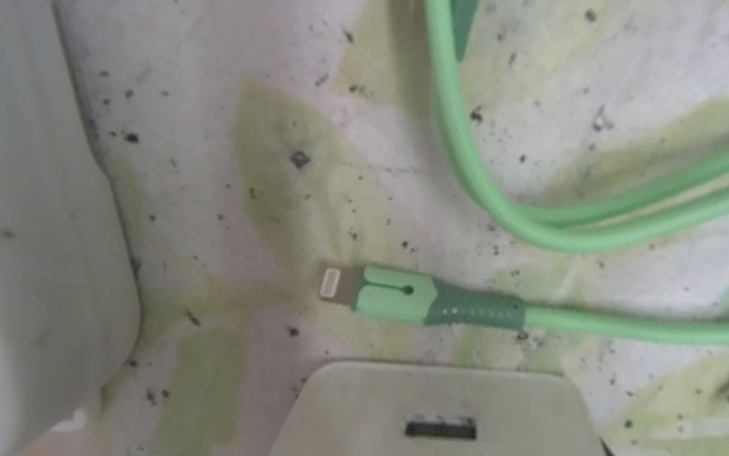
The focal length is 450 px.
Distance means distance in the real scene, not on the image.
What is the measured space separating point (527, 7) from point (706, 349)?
2.73 inches

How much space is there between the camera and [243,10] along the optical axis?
0.082 meters

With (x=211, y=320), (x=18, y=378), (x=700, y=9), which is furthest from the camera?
(x=211, y=320)

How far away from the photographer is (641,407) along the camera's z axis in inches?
3.32

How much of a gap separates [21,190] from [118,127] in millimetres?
21

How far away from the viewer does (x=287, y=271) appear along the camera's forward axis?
9.6cm

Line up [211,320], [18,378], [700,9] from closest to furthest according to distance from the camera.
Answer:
[700,9] → [18,378] → [211,320]

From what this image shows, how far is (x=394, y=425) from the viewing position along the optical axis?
80 mm

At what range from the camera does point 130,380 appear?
0.117 meters

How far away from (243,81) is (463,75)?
0.132 feet

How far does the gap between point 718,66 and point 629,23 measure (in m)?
0.016

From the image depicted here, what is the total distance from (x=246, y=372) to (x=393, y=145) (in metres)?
0.060

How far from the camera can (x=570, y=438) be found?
73 mm

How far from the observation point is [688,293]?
0.246ft

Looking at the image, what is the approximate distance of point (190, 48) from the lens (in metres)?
0.087

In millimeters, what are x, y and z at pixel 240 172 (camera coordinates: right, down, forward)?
(-23, -10, 92)

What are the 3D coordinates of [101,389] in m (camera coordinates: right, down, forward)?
(-0.060, 0.035, 0.120)

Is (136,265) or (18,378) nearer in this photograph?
(18,378)

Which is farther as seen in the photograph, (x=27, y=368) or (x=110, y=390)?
(x=110, y=390)

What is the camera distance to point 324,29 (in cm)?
7.9

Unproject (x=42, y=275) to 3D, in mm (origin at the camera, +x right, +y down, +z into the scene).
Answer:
(-52, 7, 86)

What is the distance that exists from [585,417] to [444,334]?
0.030 meters
